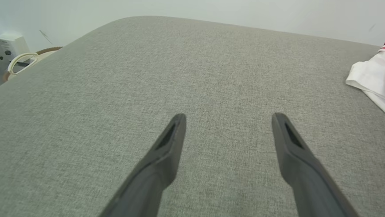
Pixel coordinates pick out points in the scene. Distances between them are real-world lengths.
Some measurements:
Query: how far is it the point at [235, 18] to the point at [373, 28]
Result: 369 mm
Query: Distance of the point at [235, 18] from the lens?
Result: 578 mm
Query: What distance is the point at [138, 155] from the camera at?
Result: 180 mm
Query: Give me the range from the camera to the point at [23, 62].
Result: 784 mm
